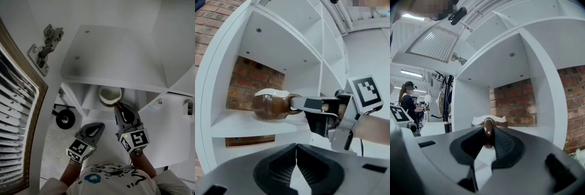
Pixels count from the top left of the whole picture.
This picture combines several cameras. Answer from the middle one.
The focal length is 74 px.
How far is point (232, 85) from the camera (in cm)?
29.3
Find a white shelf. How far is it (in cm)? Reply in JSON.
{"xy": [239, 125], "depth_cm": 12.1}
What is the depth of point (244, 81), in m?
0.33
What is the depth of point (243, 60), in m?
0.30
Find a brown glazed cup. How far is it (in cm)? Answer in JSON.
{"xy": [269, 104], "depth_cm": 15.2}
